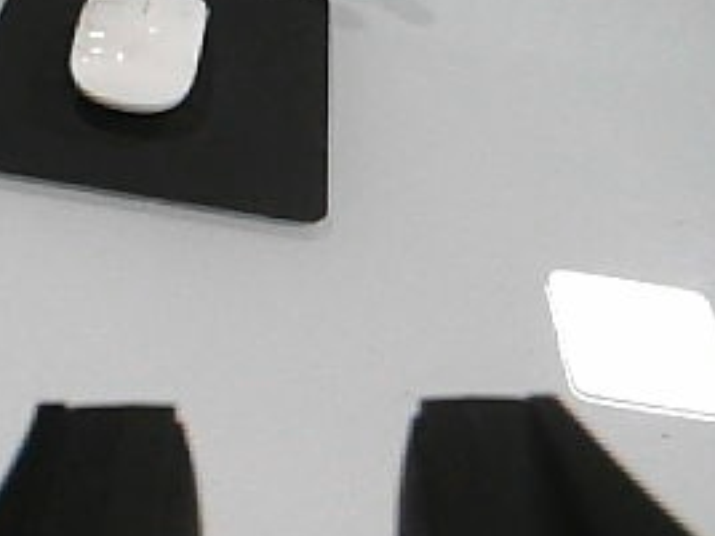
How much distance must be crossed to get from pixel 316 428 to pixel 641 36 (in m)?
0.390

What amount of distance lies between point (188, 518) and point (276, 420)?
0.364m

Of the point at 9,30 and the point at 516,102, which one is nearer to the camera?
the point at 9,30

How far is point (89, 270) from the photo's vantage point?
50.2cm

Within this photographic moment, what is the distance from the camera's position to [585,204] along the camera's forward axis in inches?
24.16

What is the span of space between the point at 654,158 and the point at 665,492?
0.220 m

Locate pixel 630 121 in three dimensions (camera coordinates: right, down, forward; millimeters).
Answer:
(140, -76, 681)

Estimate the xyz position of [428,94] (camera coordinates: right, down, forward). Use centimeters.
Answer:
(3.6, -8.7, 65.6)

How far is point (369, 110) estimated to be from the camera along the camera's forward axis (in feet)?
2.074

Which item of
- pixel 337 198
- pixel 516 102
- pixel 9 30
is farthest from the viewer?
pixel 516 102

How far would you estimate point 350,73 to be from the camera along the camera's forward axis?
654mm

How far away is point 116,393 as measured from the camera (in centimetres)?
45.8

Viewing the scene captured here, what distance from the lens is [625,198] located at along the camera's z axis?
2.044ft

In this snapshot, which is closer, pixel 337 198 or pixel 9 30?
pixel 337 198

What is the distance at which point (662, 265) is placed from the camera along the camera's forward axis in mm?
588

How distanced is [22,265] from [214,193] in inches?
3.68

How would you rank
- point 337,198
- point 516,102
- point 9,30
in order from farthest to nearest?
1. point 516,102
2. point 9,30
3. point 337,198

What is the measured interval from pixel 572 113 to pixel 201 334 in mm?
269

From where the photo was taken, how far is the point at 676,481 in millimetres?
489

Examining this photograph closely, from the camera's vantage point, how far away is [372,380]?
493 mm

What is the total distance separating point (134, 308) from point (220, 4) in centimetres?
24.0

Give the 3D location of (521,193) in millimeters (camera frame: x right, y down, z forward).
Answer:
(75, -35, 608)
